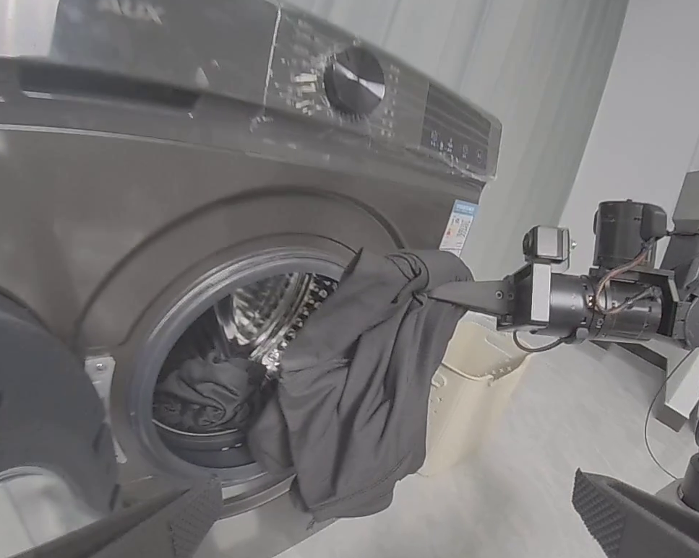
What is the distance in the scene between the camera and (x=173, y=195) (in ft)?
0.875

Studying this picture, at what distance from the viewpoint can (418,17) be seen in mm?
944

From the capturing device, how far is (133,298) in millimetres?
288

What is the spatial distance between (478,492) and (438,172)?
0.874 metres

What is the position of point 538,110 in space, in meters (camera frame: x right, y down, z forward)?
(0.871, -0.810, 1.544)

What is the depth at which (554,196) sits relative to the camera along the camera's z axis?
6.872 feet

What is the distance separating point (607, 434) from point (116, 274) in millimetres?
1713

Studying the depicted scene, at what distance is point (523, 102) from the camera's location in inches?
56.98

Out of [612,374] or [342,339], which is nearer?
[342,339]

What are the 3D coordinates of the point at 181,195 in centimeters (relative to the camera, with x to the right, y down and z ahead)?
(-12.7, -6.3, 27.1)

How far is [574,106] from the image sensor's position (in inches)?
69.87

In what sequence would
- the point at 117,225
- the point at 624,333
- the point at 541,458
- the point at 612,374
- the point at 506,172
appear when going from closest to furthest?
1. the point at 117,225
2. the point at 624,333
3. the point at 541,458
4. the point at 506,172
5. the point at 612,374

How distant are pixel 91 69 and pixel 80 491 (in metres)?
0.265

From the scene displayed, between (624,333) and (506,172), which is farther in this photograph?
(506,172)

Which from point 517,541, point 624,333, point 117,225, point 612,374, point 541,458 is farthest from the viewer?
point 612,374

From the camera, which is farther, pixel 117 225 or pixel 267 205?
pixel 267 205

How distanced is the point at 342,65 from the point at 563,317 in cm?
28.9

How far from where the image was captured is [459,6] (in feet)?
3.302

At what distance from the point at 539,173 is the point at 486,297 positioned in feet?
6.059

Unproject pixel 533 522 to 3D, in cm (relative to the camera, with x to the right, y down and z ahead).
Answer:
(48.0, 65.3, 80.9)

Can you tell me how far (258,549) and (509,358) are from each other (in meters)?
0.850

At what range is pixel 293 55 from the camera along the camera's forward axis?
0.274 metres

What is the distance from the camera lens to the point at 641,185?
189.6cm
